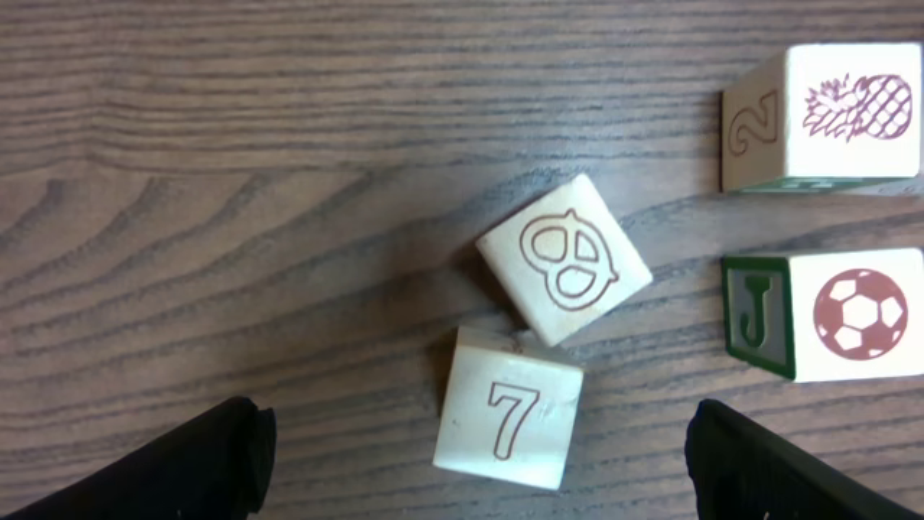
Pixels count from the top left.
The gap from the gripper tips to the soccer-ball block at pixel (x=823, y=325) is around 86 millimeters.
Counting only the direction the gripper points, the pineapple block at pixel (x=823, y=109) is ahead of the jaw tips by 39 millimeters.
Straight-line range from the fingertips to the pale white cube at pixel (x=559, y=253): 44 millimeters.
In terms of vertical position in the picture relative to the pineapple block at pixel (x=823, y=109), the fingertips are further down.
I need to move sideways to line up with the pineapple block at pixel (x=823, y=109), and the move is 83 millimeters right.
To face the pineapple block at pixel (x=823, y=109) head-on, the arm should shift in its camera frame up.
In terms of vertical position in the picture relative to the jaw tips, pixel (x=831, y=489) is further down.
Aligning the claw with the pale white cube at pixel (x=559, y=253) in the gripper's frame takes 23 millimeters right and 27 millimeters up.
